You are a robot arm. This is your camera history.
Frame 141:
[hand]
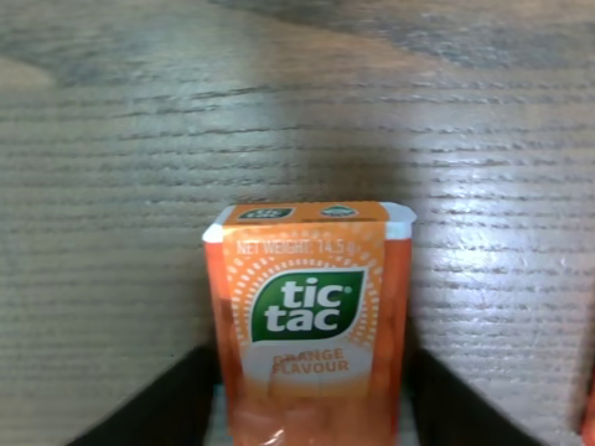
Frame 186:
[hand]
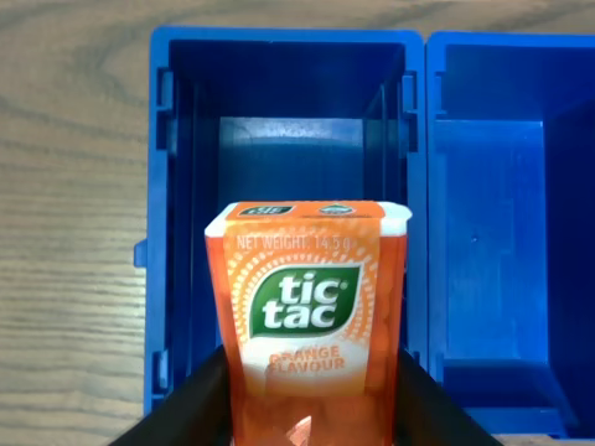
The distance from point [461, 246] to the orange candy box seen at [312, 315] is 16.5 centimetres.
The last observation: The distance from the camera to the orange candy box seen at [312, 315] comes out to 7.9 centimetres.
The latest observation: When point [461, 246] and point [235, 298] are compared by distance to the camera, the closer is point [235, 298].
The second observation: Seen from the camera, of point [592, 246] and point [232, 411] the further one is point [592, 246].
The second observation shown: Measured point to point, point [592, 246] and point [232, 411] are 18.2 centimetres apart.
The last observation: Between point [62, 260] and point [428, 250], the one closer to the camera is point [428, 250].
